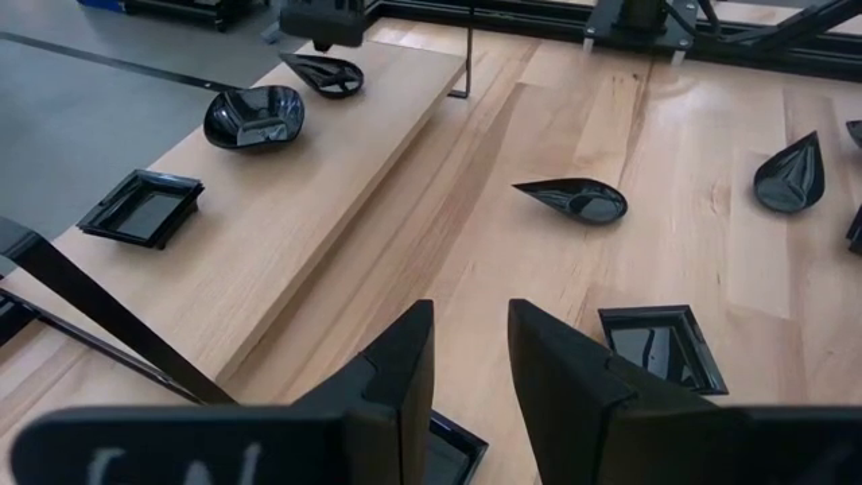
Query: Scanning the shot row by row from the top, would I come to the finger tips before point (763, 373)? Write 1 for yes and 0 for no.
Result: 1
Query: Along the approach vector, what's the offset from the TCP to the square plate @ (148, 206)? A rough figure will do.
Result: approximately 22cm
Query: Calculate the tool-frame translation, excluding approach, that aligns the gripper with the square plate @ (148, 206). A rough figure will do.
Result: 22cm left, then 3cm down
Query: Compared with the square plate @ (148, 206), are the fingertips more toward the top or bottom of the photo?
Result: bottom
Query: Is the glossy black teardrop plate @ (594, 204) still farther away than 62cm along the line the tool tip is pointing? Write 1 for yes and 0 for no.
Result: 0
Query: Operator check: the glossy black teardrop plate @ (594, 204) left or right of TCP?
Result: right
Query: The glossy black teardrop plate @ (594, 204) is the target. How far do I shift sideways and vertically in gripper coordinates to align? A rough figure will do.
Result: 12cm right, then 3cm down
